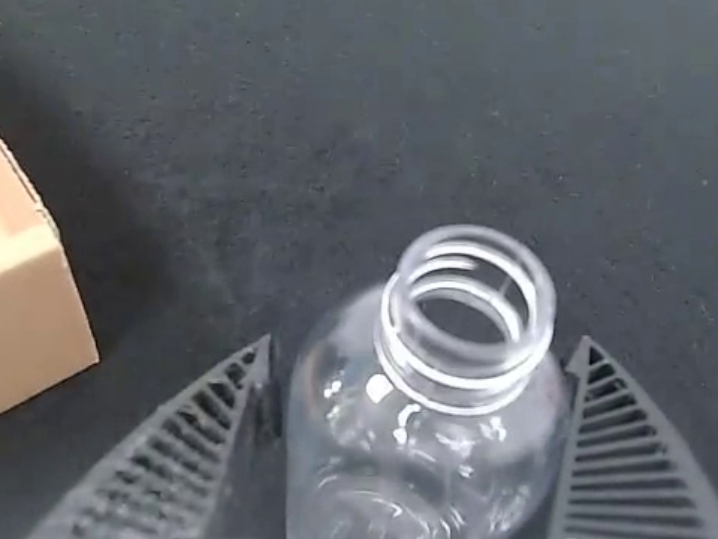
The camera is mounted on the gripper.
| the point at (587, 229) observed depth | 22.9 centimeters. |
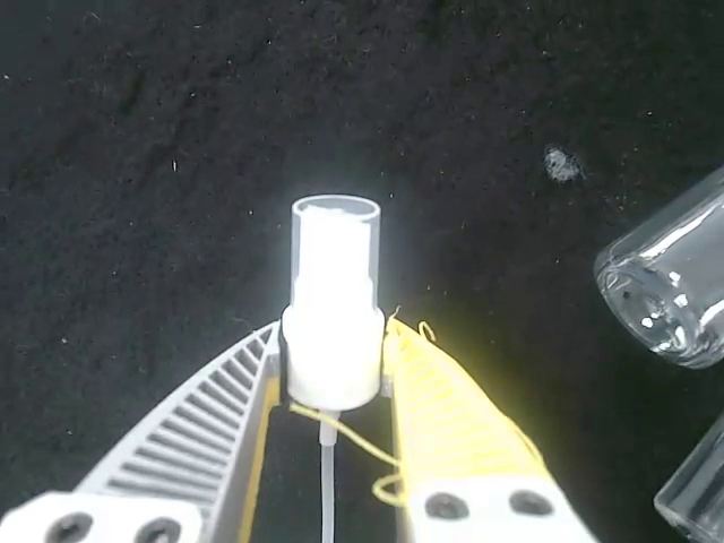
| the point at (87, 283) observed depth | 18.6 centimeters. |
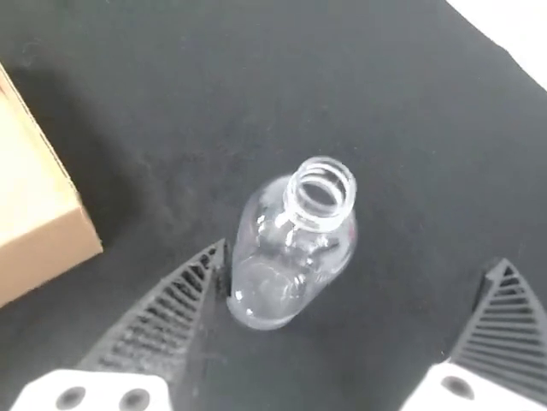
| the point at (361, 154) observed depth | 25.4 centimeters. |
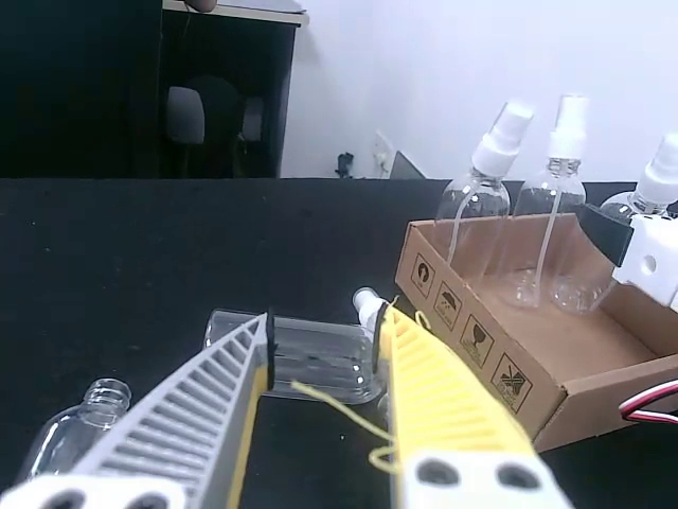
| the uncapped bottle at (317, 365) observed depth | 28.6 centimeters. |
